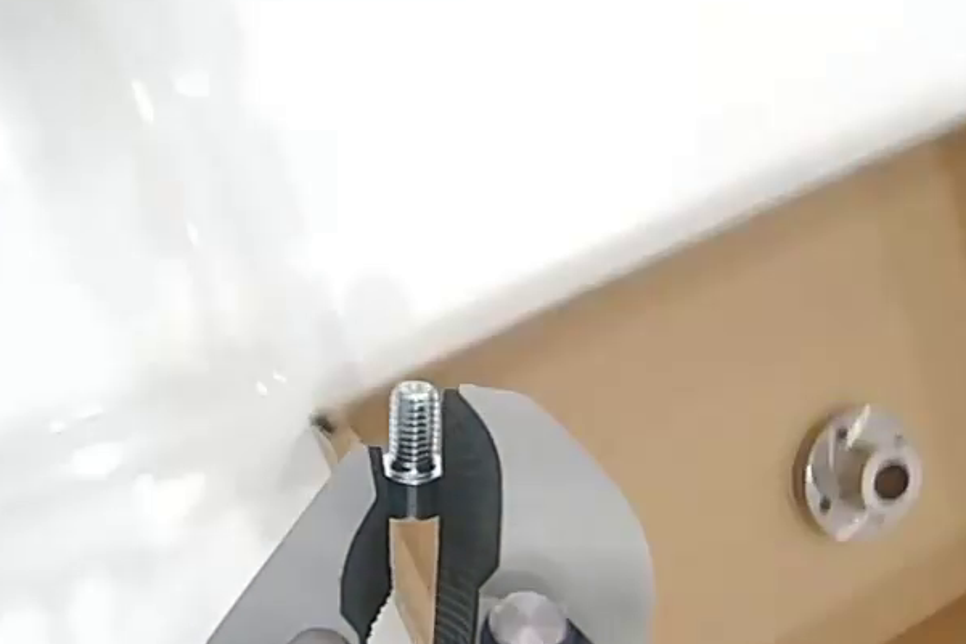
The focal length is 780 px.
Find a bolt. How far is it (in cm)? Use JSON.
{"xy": [415, 448], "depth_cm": 11.9}
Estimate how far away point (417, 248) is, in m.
0.272
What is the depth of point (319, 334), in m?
0.268
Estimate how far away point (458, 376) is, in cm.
28.2
